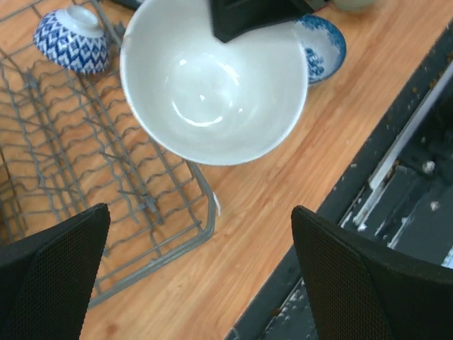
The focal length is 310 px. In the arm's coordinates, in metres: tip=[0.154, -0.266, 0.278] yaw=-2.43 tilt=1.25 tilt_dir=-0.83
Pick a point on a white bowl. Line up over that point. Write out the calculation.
White bowl: at (216, 93)
Spot straight below the gripper: (216, 263)
Offset right in the image ≈ 0.006 m
Offset up in the image ≈ 0.105 m
Image right, in the arm's axes = (cos(yaw), sin(yaw)) = (cos(-2.43), sin(-2.43)) = (-0.757, -0.653)
Image up, in the arm's axes = (-sin(yaw), cos(yaw)) = (0.653, -0.757)
Move = offset right · image right + offset up · image up = 0.006 · (-0.757, -0.653) + 0.105 · (0.653, -0.757) = (0.064, -0.083) m
New position = tip + move = (0.154, -0.266) + (0.064, -0.083) = (0.218, -0.349) m
Length of the move = √(0.064² + (-0.083)²) = 0.105 m
Lined up to begin with (within 0.02 m)? 0.105 ≥ 0.02, so no
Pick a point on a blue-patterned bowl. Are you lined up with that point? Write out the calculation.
Blue-patterned bowl: at (70, 39)
Spot straight below the gripper: (216, 263)
Offset right in the image ≈ -0.203 m
Offset up in the image ≈ 0.288 m
Image right, in the arm's axes = (cos(yaw), sin(yaw)) = (cos(-2.43), sin(-2.43)) = (-0.757, -0.653)
Image up, in the arm's axes = (-sin(yaw), cos(yaw)) = (0.653, -0.757)
Move = offset right · image right + offset up · image up = -0.203 · (-0.757, -0.653) + 0.288 · (0.653, -0.757) = (0.342, -0.085) m
New position = tip + move = (0.154, -0.266) + (0.342, -0.085) = (0.496, -0.351) m
Length of the move = √(0.342² + (-0.085)²) = 0.352 m
Lined up (within 0.02 m)? 0.352 ≥ 0.02, so no
